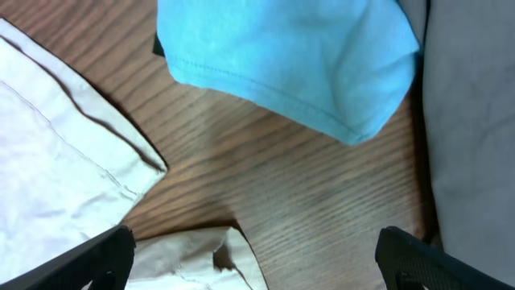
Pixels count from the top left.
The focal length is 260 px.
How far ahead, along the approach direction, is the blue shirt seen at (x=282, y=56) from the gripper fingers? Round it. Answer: 0.09m
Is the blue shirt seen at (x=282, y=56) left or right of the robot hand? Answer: right
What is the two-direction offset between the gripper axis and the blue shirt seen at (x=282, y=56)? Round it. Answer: 0.02m to the right / 0.05m up
